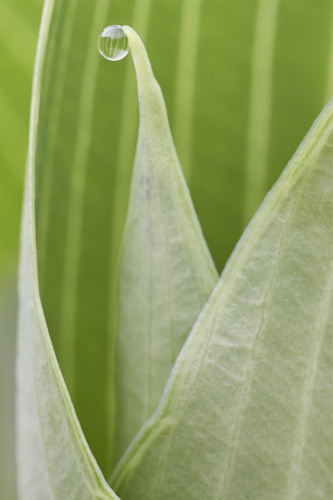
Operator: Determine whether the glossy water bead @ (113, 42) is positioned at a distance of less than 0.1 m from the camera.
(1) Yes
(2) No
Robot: 1
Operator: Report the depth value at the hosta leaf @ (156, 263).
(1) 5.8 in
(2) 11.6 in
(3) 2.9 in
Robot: 3
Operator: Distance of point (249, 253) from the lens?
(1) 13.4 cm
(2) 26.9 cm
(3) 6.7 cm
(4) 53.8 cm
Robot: 3
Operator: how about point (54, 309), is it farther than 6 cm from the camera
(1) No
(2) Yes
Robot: 2
